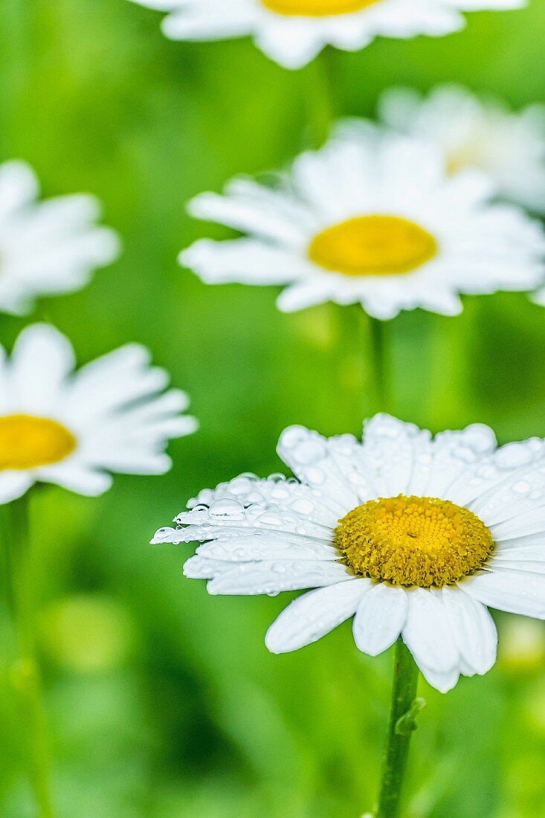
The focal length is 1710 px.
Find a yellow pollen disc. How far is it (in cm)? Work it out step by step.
Pixel: (414, 541)
Endpoints: (335, 537), (494, 546)
Apparent span = √((494 - 335)² + (546 - 537)²) = 159 px
Actual span ≈ 2.1 cm
Depth = focal length × actual span / apparent span = 1710 × 2.1 / 159 = 22.6 cm
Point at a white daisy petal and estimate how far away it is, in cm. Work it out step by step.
Pixel: (278, 578)
Endpoints: (208, 584), (350, 571)
Apparent span = √((350 - 208)² + (584 - 571)²) = 143 px
Actual span ≈ 1.8 cm
Depth = focal length × actual span / apparent span = 1710 × 1.8 / 143 = 21.5 cm
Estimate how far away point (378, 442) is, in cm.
25.1
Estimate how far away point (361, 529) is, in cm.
22.3
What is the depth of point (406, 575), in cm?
21.7
